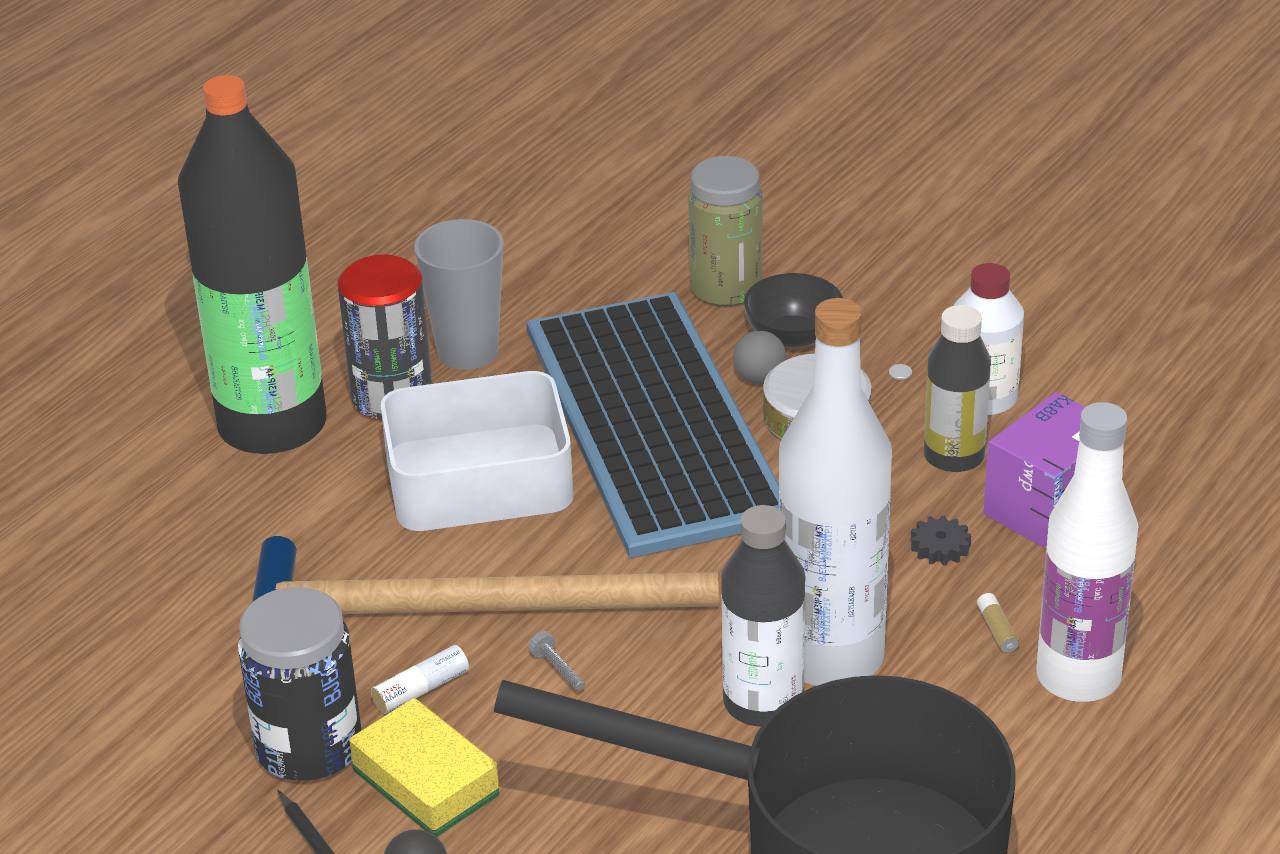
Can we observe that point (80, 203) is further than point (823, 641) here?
Yes

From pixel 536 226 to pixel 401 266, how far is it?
27.7 centimetres

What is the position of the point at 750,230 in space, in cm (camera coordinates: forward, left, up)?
(223.9, -9.1, 16.2)

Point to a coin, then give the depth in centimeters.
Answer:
(900, 371), 220.4 centimeters

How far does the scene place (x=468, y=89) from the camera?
256.9 cm

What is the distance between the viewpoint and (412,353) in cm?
214.0

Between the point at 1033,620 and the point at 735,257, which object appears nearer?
the point at 1033,620

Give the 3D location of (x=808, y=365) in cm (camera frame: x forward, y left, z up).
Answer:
(216.0, -13.4, 4.9)

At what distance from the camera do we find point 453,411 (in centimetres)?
214.0

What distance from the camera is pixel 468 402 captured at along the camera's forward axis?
84.14 inches

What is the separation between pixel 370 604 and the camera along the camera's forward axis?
1981 millimetres

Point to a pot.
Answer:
[835,765]

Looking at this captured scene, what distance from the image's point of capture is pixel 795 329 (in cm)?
220.1

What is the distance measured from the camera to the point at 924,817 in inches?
71.54

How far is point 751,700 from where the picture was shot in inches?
74.03

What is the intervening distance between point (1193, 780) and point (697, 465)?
466mm

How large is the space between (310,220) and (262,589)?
51.8 cm

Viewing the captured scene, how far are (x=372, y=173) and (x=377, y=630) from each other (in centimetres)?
61.1

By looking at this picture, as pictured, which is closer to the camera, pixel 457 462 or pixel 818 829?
pixel 818 829
